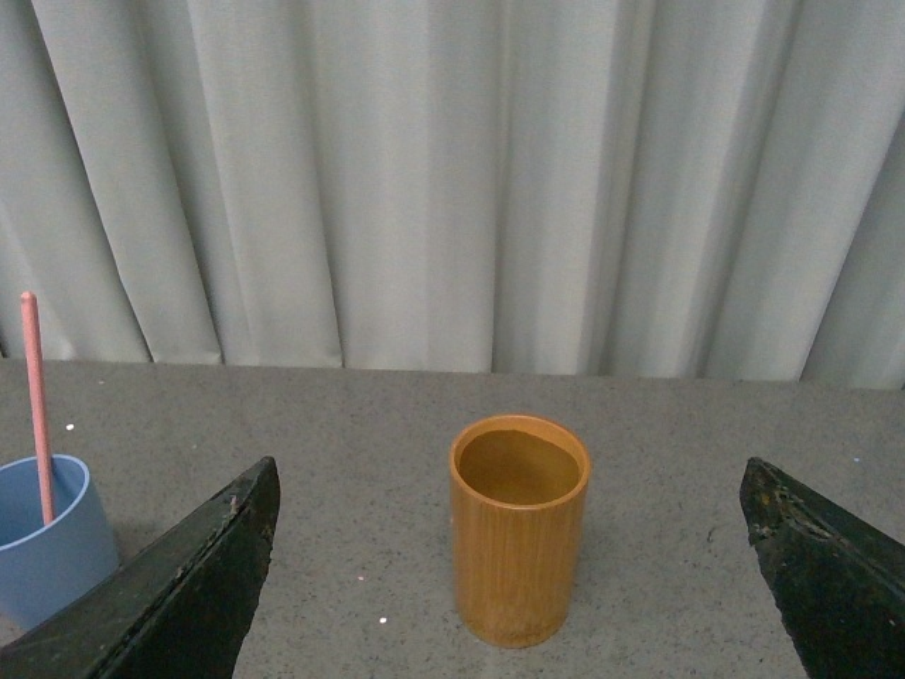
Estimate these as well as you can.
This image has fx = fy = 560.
**From the wrist camera view, how far is the blue cup at pixel 51,562 from the fingertips? I need it in millimeters. Reply in plain English.**
357 millimeters from the fingertips.

**State whether the pinkish-red chopstick at pixel 30,303 appears left or right of the gripper. Reply in plain English.**
Left for the pinkish-red chopstick at pixel 30,303.

**How much reach is still needed along the approach axis to get level with the pinkish-red chopstick at pixel 30,303? I need it in millimeters. Reply in plain English.**
Still 249 millimeters.

